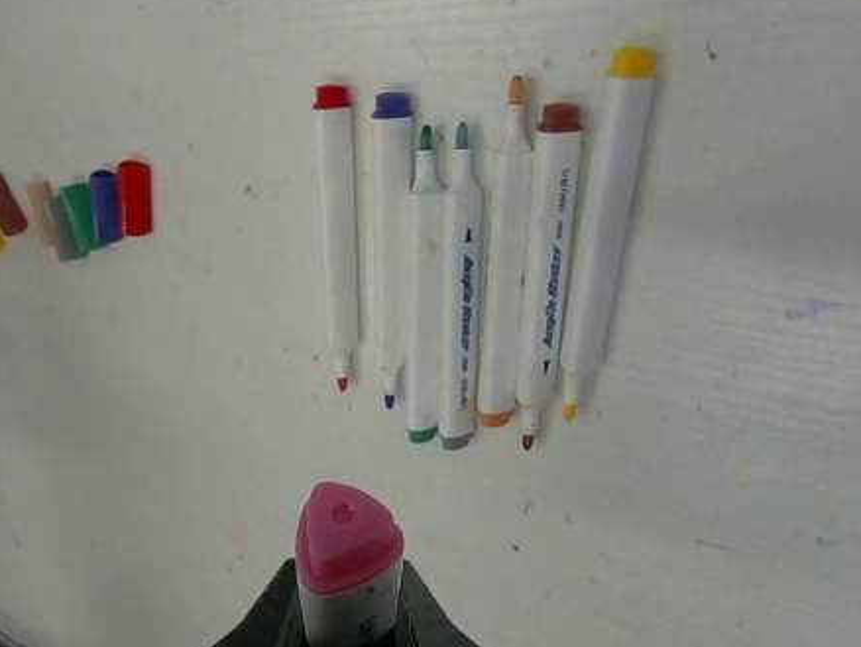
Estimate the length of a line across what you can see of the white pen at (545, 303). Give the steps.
True size ≈ 10.8 cm
Endpoints: (534, 442), (561, 104)
Size in the image = √((561 - 534)² + (442 - 104)²) = 339 px
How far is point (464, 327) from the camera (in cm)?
25.8
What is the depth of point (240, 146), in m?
0.291
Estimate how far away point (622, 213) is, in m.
0.219
